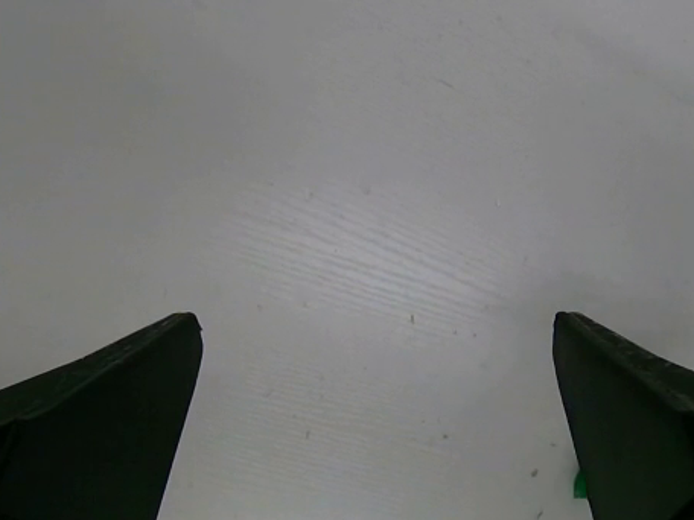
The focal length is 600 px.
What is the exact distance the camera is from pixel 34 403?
9.3 centimetres

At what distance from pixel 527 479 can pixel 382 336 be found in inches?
5.35

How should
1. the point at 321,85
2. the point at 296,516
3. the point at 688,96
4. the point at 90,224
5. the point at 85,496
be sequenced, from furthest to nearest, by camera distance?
the point at 688,96 → the point at 321,85 → the point at 296,516 → the point at 90,224 → the point at 85,496

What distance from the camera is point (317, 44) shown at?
342 millimetres

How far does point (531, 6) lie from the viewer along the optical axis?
395mm

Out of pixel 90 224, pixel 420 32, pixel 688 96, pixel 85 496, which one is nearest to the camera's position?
pixel 85 496

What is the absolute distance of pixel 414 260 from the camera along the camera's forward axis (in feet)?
1.156

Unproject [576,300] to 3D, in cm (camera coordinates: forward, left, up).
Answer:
(39.0, -15.4, -2.7)

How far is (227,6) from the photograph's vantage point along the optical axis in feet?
1.071

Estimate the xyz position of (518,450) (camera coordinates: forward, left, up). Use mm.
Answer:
(367, -108, -121)

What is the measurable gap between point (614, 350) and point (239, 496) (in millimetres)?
250

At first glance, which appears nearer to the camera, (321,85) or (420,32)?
(321,85)

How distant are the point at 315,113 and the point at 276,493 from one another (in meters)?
0.208

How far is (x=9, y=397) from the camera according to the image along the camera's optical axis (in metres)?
0.097

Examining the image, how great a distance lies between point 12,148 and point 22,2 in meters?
0.071

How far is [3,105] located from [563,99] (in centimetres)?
33.0

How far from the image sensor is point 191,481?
0.303 m

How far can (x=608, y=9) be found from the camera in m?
0.418

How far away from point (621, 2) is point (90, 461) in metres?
0.462

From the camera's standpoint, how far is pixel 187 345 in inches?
5.82

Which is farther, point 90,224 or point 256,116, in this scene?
point 256,116

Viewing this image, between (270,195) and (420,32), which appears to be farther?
(420,32)

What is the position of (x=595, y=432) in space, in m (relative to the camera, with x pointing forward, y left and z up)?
(0.116, -0.050, -0.035)
